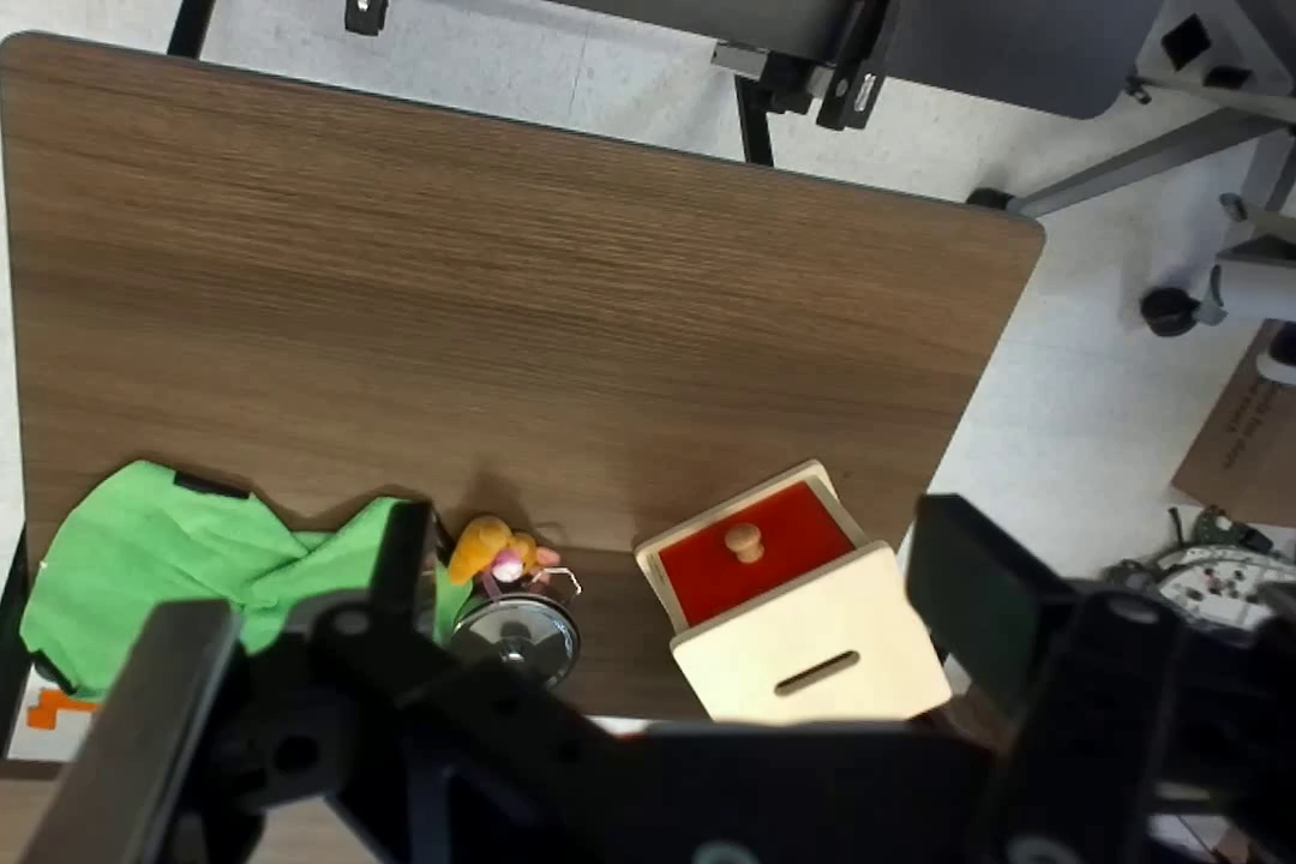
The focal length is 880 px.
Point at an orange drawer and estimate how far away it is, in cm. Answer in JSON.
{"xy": [779, 562], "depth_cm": 58.2}
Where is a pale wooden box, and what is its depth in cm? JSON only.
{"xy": [816, 661], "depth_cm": 57.6}
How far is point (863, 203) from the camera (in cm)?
54.2
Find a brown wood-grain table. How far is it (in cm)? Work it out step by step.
Pixel: (528, 301)
Opposite edges: (12, 297), (1025, 283)
Size in pixels = √((1025 - 12)² + (297 - 283)²) = 1013 px
Real size ≈ 63.6 cm
Distance from the camera = focal length · real size / size in pixels = 880 · 63.6 / 1013 = 55.2 cm
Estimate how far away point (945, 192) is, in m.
1.254
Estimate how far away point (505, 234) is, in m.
0.535
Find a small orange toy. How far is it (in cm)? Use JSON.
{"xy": [480, 549], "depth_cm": 62.3}
